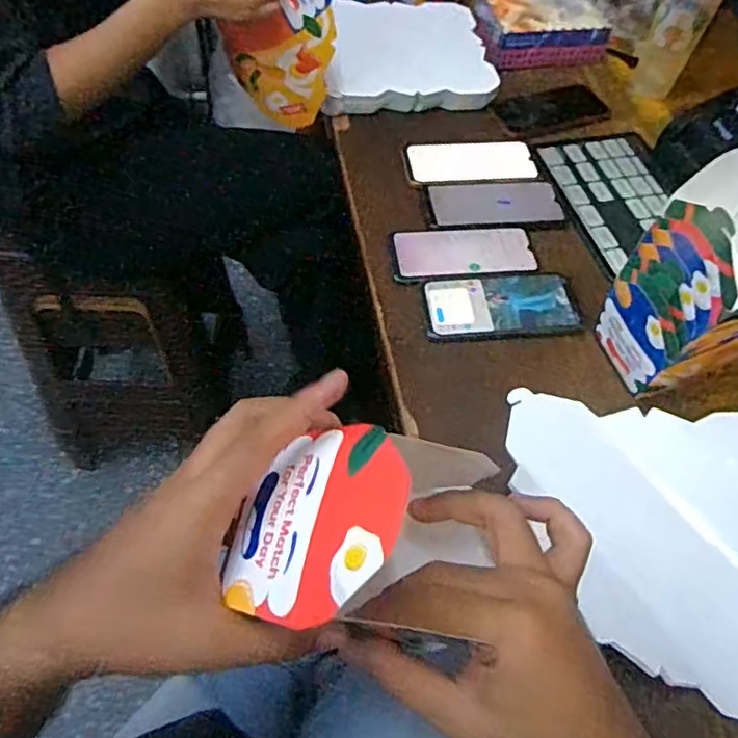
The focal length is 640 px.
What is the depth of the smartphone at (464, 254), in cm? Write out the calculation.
Edges: (394, 258), (530, 247)
Actual size parallel to the image plane ≈ 15.7 cm
Size in pixels = sqrt((530 - 394)^2 + (258 - 247)^2) = 136 px
Depth = focal length * actual size / size in pixels = 640 * 15.7 / 136 = 73.9 cm
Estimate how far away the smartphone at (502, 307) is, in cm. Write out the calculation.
Edges: (426, 312), (575, 305)
Actual size parallel to the image plane ≈ 16.1 cm
Size in pixels = sqrt((575 - 426)^2 + (312 - 305)^2) = 149 px
Depth = focal length * actual size / size in pixels = 640 * 16.1 / 149 = 69.2 cm
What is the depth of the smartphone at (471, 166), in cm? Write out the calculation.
Edges: (406, 165), (532, 159)
Actual size parallel to the image plane ≈ 16.6 cm
Size in pixels = sqrt((532 - 406)^2 + (165 - 159)^2) = 126 px
Depth = focal length * actual size / size in pixels = 640 * 16.6 / 126 = 84.3 cm
